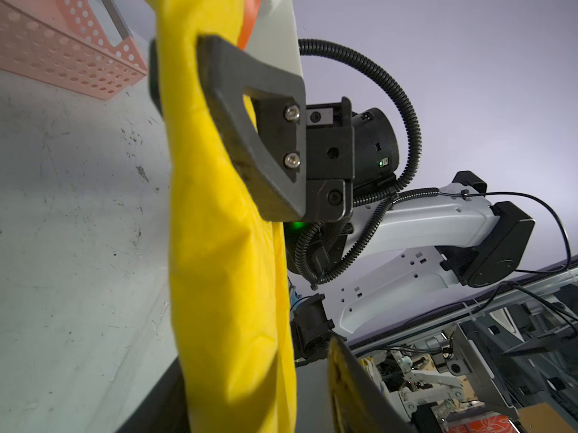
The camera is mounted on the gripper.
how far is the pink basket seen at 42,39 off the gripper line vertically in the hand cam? Around 124 millimetres up, I think.
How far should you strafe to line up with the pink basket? Maybe 225 millimetres to the left.
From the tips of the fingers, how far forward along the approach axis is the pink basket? Roughly 234 millimetres ahead of the tips.
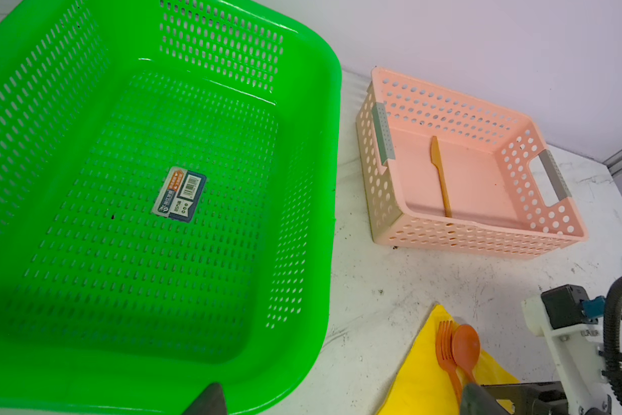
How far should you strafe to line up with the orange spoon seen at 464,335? Maybe 134 millimetres to the right.
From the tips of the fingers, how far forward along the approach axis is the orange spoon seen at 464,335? Roughly 216 millimetres ahead of the tips.
